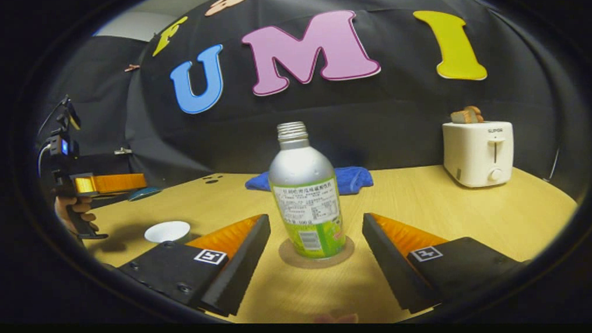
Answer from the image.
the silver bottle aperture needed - 7 centimeters
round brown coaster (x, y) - (x=342, y=255)
